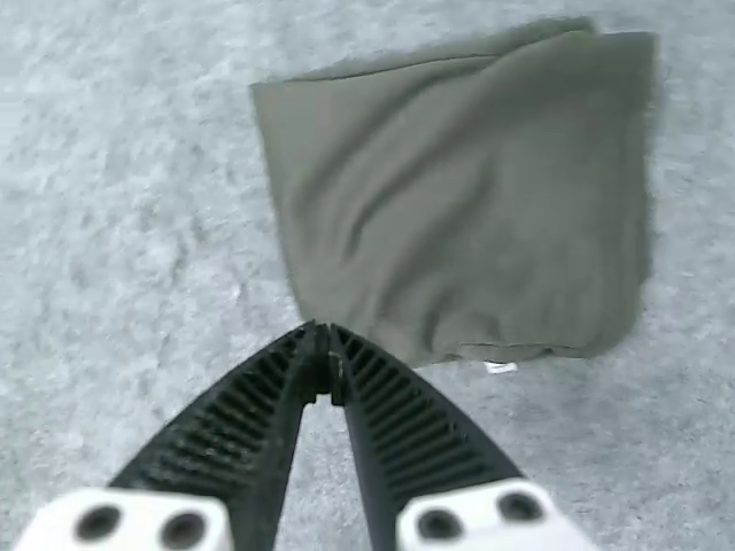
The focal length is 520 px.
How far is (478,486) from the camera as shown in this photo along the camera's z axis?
82 mm

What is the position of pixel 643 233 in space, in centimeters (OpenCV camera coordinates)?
(14.2, -1.8, 26.4)

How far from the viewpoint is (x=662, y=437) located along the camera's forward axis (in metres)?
0.283

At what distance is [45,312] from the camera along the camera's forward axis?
270 millimetres

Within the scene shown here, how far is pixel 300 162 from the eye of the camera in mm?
248

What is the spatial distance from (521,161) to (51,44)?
235 millimetres

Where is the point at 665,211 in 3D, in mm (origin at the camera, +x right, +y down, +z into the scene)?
(156, -29, 269)

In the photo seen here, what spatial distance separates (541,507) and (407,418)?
3.0cm

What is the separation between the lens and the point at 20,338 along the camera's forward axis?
27.2cm

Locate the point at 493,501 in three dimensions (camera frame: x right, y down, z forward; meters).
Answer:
(0.019, 0.034, 0.077)

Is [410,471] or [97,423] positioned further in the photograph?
[97,423]

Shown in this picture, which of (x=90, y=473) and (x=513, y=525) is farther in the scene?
(x=90, y=473)

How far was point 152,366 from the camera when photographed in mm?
274

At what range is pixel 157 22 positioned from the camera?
25.3cm

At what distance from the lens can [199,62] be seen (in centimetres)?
25.5

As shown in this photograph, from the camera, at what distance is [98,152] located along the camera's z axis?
26.1cm

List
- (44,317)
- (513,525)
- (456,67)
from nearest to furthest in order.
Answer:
(513,525) < (456,67) < (44,317)

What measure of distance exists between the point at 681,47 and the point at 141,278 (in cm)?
29.3

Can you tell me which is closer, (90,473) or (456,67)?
(456,67)

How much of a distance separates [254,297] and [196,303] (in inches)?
1.17

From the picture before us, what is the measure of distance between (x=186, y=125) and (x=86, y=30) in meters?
0.065

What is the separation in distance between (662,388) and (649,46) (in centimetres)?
17.5

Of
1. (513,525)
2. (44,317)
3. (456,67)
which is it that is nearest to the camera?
(513,525)
